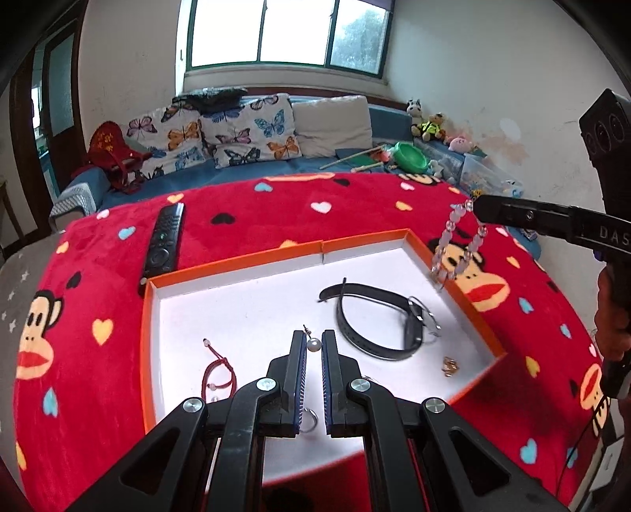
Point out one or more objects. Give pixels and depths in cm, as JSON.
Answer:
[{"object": "glossy pearl earring", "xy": [313, 345], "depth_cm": 12.9}, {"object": "tray", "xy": [394, 266], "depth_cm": 27.6}]

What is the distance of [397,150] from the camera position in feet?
4.472

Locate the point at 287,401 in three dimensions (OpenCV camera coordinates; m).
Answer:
(-0.010, 0.044, 0.076)

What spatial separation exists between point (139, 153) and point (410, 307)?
5.015ft

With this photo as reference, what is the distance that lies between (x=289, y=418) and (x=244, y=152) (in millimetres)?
1459

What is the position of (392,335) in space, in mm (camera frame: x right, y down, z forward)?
(71, 57, 213)

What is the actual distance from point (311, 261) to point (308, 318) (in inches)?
2.65

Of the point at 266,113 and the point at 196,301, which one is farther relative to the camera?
the point at 266,113

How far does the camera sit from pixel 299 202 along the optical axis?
0.358 metres

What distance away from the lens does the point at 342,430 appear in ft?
0.223

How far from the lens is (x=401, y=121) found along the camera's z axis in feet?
5.447

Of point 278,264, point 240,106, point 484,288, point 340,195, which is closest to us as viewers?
point 278,264

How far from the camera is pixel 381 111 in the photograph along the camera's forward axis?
1.559 metres

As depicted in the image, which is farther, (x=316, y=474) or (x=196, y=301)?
(x=196, y=301)

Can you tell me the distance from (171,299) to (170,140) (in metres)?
1.418

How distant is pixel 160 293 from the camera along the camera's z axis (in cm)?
20.7

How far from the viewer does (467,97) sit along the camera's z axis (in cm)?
126.1

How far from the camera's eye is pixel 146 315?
0.171 metres
